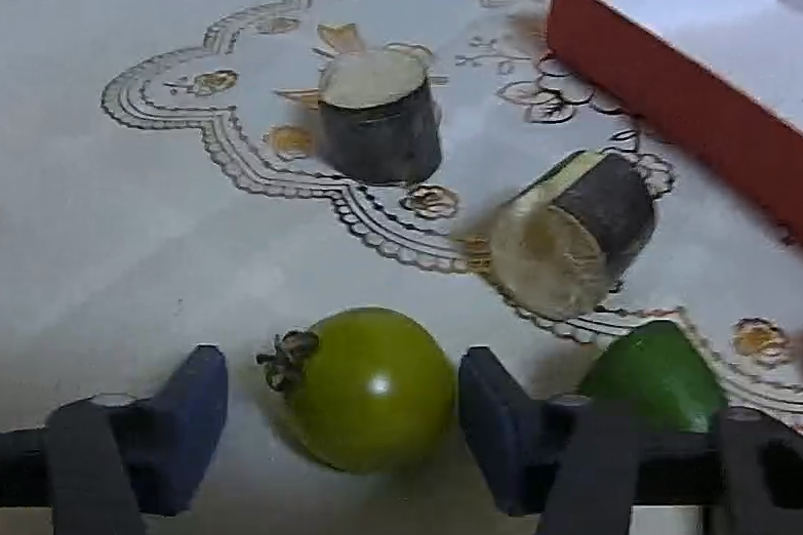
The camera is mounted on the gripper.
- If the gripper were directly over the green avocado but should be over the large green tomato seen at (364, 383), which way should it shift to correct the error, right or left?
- Left.
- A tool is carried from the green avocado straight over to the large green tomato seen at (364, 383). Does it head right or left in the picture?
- Left.
